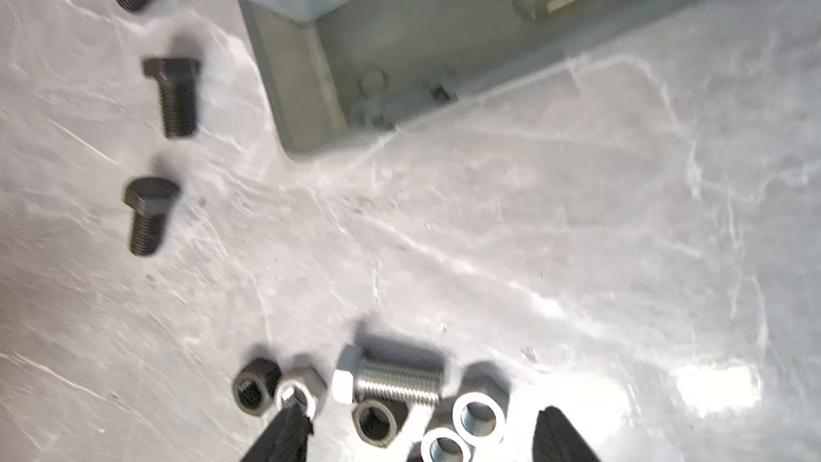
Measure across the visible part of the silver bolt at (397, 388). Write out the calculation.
True size ≈ 4.9 cm
Opposite edges: (335, 370), (438, 400)
Size in the image = √((438 − 335)² + (400 − 370)²) = 107 px
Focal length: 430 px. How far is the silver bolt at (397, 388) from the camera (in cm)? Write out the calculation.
Depth = focal length × true size ÷ size in the image = 430 × 4.9 ÷ 107 = 19.7 cm
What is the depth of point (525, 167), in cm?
19.1
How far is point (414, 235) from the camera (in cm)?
20.9
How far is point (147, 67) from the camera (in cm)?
22.1
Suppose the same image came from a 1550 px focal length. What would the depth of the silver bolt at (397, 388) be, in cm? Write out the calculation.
Depth = focal length × true size ÷ size in the image = 1550 × 4.9 ÷ 107 = 71.0 cm
